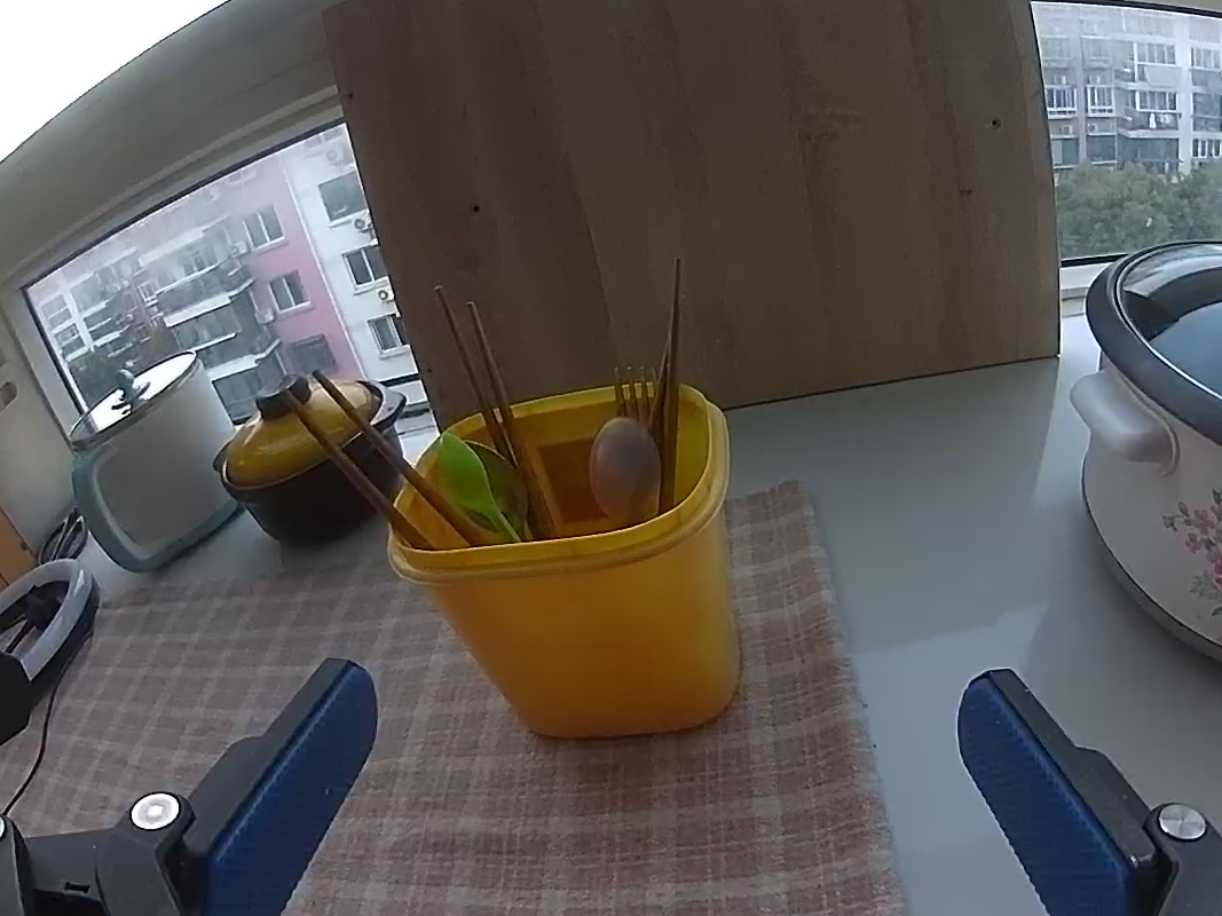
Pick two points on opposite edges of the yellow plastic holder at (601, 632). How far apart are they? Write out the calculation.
Physical size: about 17.1 cm
Opposite edges: (553, 398), (570, 736)
Size in pixels = sqrt((570 - 553)^2 + (736 - 398)^2) = 338 px
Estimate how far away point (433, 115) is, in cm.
47.6
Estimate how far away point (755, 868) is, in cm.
26.7
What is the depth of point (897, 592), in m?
0.383
